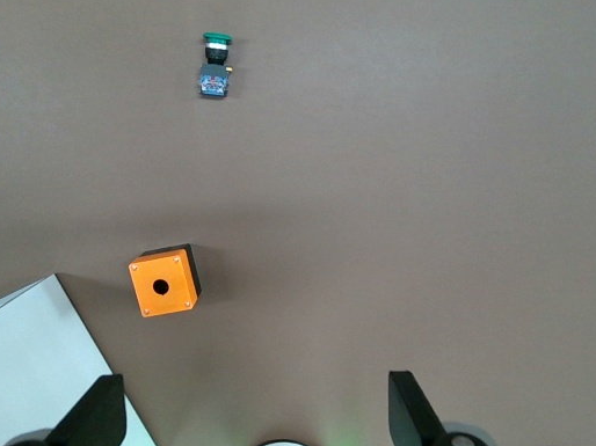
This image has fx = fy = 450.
Which is closer to the camera if you compare the cabinet @ (6, 385) and pixel (145, 321)? the cabinet @ (6, 385)
What's the z-distance of pixel (307, 430) from the camera? Measure in inches. approximately 28.6 inches
what depth is pixel (546, 307) at
Measure in inches. approximately 26.8 inches
How far away does pixel (44, 205) sit from the point where this was shot? Measure in inches. approximately 25.3 inches
Estimate the real-world distance between pixel (206, 58) and the cabinet @ (6, 385). Measure in inches. approximately 18.0 inches
